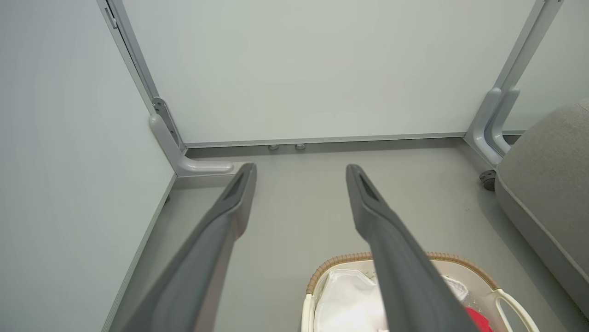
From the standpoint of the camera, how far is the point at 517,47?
0.570 meters

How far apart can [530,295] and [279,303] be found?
52.4 centimetres

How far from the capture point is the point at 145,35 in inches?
19.59

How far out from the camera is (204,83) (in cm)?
58.2

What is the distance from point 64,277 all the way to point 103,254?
71mm

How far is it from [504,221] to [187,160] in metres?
0.852

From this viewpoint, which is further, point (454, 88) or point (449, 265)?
point (454, 88)

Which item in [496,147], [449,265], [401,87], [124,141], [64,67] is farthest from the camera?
[496,147]

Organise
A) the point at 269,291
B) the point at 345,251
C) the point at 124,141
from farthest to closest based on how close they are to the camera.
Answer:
the point at 345,251
the point at 269,291
the point at 124,141

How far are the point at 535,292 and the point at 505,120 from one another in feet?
1.747

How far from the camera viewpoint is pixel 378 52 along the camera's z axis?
0.559m

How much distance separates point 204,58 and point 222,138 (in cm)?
23.9

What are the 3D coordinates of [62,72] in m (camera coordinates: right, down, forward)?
(-0.325, -0.120, 0.295)

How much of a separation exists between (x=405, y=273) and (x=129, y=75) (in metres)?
0.555

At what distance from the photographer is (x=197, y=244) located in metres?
0.065

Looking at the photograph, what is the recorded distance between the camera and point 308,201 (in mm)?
635

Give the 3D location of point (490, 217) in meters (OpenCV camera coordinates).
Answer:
(0.519, 0.157, 0.586)

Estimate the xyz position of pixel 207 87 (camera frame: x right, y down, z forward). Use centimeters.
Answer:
(-23.3, -18.7, 58.9)

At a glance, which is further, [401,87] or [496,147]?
[496,147]

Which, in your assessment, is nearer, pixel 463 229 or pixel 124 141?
pixel 124 141

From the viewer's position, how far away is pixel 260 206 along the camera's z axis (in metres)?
0.625

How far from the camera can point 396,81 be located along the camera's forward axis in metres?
0.612

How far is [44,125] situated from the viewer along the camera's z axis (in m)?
0.271
